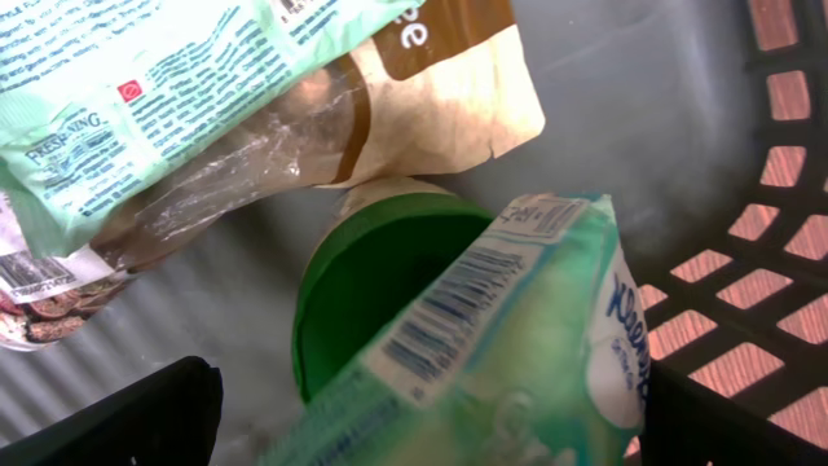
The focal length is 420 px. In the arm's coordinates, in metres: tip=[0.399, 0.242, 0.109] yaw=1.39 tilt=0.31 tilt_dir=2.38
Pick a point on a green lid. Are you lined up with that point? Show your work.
Green lid: at (383, 254)
Spot straight below the gripper: (377, 273)
Error right in the image ≈ -0.005 m
Error up in the image ≈ 0.029 m
Image right, in the arm's axes = (cos(yaw), sin(yaw)) = (cos(1.39), sin(1.39)) = (0.180, 0.984)
Image up, in the arm's axes = (-sin(yaw), cos(yaw)) = (-0.984, 0.180)
Move = error right · image right + error up · image up = -0.005 · (0.180, 0.984) + 0.029 · (-0.984, 0.180) = (-0.029, 0.000) m
Target = tip + move = (0.399, 0.242) + (-0.029, 0.000) = (0.370, 0.242) m
Distance to move = √((-0.029)² + 0.000²) = 0.029 m
Lined up (within 0.02 m)? 0.029 ≥ 0.02, so no
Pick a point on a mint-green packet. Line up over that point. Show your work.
Mint-green packet: at (136, 77)
Spot straight below the gripper: (377, 273)
Error right in the image ≈ -0.067 m
Error up in the image ≈ 0.070 m
Image right, in the arm's axes = (cos(yaw), sin(yaw)) = (cos(1.39), sin(1.39)) = (0.180, 0.984)
Image up, in the arm's axes = (-sin(yaw), cos(yaw)) = (-0.984, 0.180)
Move = error right · image right + error up · image up = -0.067 · (0.180, 0.984) + 0.070 · (-0.984, 0.180) = (-0.081, -0.053) m
Target = tip + move = (0.399, 0.242) + (-0.081, -0.053) = (0.318, 0.189) m
Distance to move = √((-0.081)² + (-0.053)²) = 0.097 m
Already lined up (within 0.02 m)? 0.097 ≥ 0.02, so no
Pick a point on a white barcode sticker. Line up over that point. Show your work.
White barcode sticker: at (35, 278)
Spot straight below the gripper: (377, 273)
Error right in the image ≈ -0.110 m
Error up in the image ≈ 0.011 m
Image right, in the arm's axes = (cos(yaw), sin(yaw)) = (cos(1.39), sin(1.39)) = (0.180, 0.984)
Image up, in the arm's axes = (-sin(yaw), cos(yaw)) = (-0.984, 0.180)
Move = error right · image right + error up · image up = -0.110 · (0.180, 0.984) + 0.011 · (-0.984, 0.180) = (-0.031, -0.106) m
Target = tip + move = (0.399, 0.242) + (-0.031, -0.106) = (0.368, 0.136) m
Distance to move = √((-0.031)² + (-0.106)²) = 0.110 m
Already lined up (within 0.02 m)? 0.110 ≥ 0.02, so no
